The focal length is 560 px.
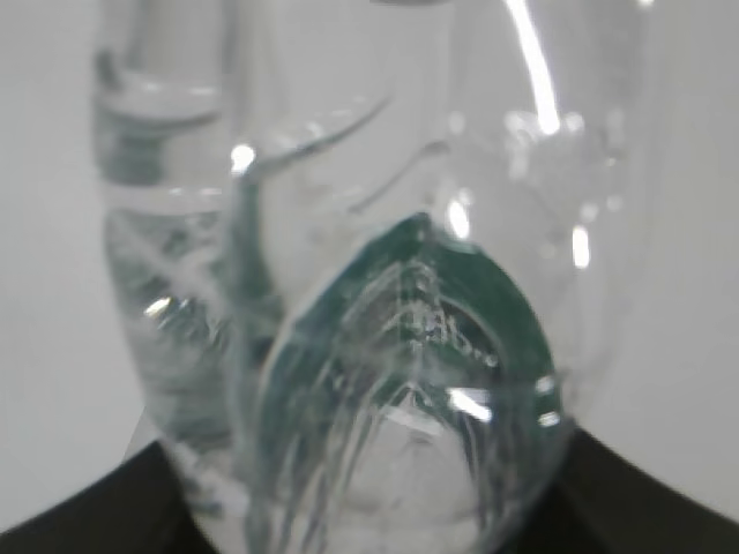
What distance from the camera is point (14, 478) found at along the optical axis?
0.458m

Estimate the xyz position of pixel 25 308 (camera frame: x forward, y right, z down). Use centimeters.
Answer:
(43.9, -26.6, 4.0)

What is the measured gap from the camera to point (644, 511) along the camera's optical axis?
0.065 metres

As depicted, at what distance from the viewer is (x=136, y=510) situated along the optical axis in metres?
0.066

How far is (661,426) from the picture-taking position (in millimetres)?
333

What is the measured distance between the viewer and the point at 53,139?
0.431m

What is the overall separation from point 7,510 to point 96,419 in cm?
9.4

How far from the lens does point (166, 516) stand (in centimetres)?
6.5

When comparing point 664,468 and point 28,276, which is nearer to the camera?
point 664,468

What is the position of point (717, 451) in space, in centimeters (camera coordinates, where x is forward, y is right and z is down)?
(31.6, 19.1, 10.8)

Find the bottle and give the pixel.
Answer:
[381,290]

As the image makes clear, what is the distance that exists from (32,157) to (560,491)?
0.452m

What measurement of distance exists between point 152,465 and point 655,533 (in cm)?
6.2

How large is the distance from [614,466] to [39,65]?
1.499 feet

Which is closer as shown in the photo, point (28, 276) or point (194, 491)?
point (194, 491)

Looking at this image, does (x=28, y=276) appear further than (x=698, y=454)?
Yes

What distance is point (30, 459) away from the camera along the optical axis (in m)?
0.470

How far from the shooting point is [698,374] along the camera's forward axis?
12.65 inches
